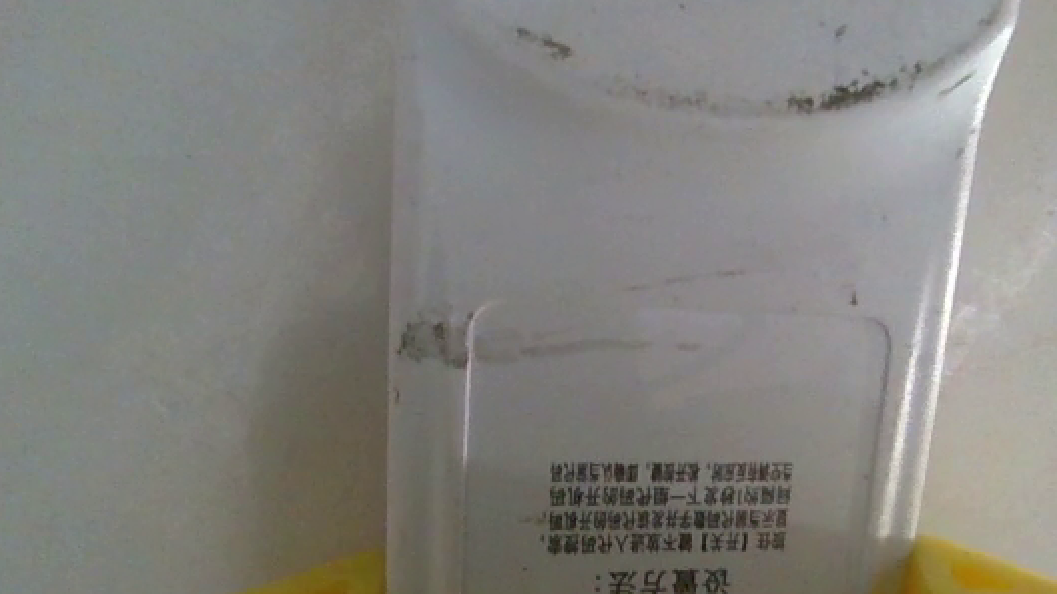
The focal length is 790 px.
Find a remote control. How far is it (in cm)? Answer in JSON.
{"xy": [672, 215], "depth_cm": 6.8}
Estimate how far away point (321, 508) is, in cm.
9.0
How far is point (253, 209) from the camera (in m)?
0.082
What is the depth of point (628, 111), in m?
0.065
